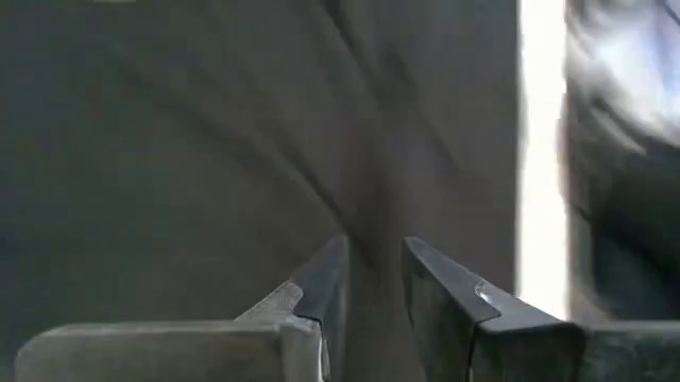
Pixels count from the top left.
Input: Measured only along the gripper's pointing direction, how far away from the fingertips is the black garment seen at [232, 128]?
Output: Roughly 16.5 cm
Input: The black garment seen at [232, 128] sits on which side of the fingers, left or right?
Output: Left
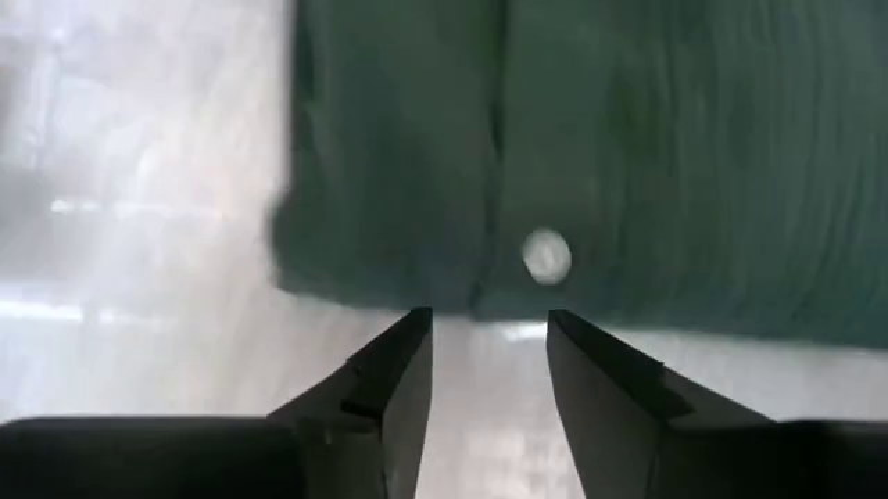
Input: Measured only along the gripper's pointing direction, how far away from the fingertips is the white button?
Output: Roughly 4.7 cm
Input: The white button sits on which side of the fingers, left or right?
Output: Right
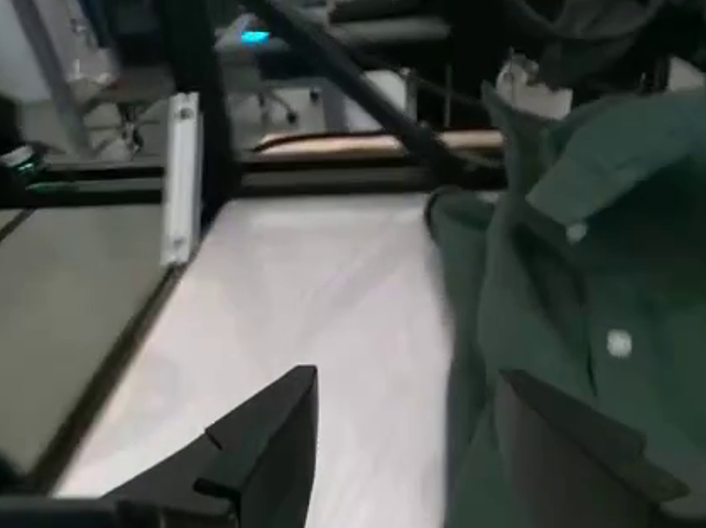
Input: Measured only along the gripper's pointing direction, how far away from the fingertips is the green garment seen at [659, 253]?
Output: Roughly 20.9 cm
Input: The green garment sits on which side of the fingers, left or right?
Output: Right
